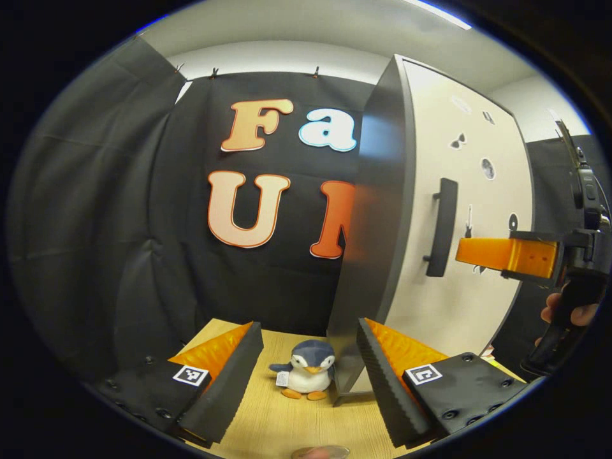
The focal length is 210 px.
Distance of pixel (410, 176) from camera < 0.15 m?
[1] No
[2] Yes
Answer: [1] No
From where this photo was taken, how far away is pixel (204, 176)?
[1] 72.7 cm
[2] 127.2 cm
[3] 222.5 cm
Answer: [1] 72.7 cm
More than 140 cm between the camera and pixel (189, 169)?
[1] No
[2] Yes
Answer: [1] No
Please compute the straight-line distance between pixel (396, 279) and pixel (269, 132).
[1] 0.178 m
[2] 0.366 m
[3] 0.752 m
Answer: [3] 0.752 m
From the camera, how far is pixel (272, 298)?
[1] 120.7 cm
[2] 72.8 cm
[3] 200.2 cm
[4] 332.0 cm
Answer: [2] 72.8 cm
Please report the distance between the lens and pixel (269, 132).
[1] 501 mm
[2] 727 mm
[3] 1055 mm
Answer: [2] 727 mm
